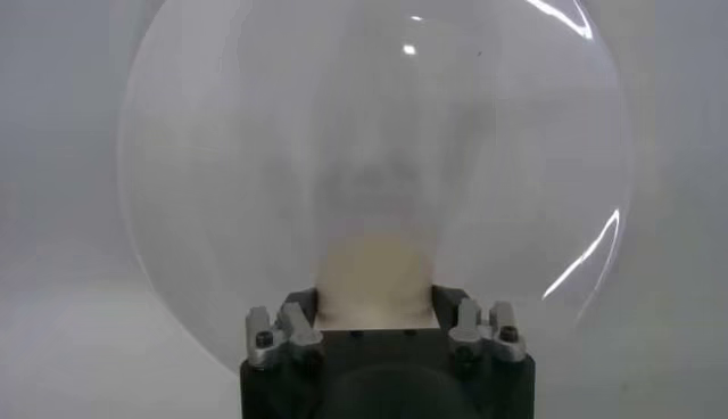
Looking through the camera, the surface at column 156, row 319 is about 23.8 cm away.
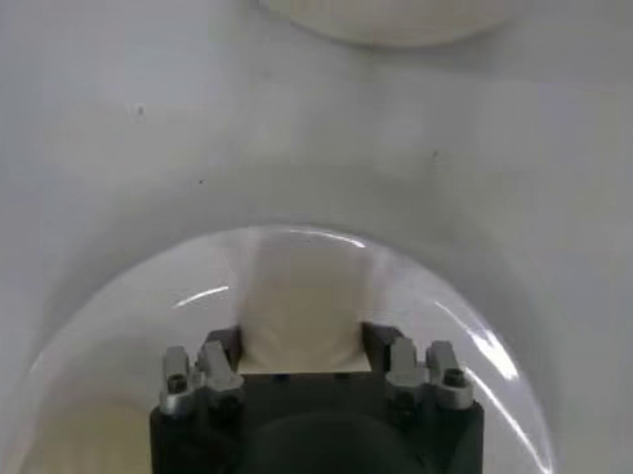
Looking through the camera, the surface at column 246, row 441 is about 12.5 cm away.
